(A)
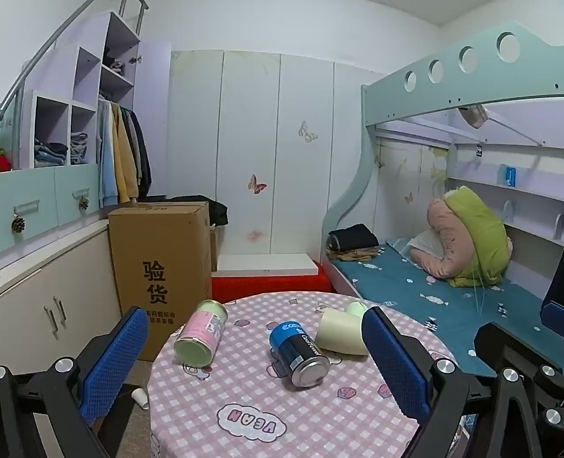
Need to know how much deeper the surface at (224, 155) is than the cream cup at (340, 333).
1.31 metres
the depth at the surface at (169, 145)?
1.67 metres
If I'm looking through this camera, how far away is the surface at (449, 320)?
1.02 metres
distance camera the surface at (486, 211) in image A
1.39 metres
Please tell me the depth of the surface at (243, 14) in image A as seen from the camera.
1.53 metres
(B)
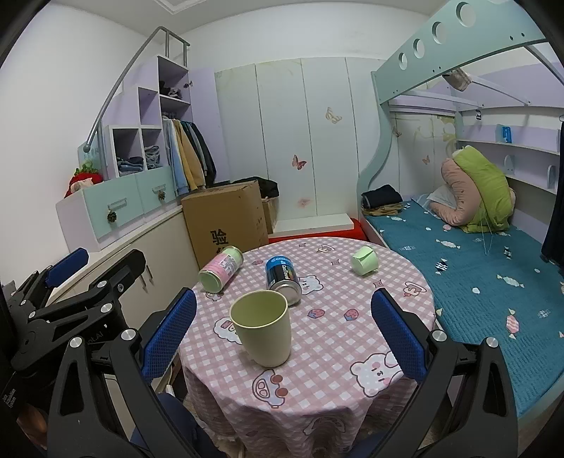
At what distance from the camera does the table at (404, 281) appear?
0.42 metres
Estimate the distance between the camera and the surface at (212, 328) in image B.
0.38 metres
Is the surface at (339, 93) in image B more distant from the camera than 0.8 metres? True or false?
true
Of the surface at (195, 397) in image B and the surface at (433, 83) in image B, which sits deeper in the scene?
the surface at (433, 83) in image B
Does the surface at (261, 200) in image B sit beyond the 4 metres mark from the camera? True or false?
false
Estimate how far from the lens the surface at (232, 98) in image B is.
1.65 metres
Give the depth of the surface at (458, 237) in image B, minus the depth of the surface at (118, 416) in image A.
0.22 metres
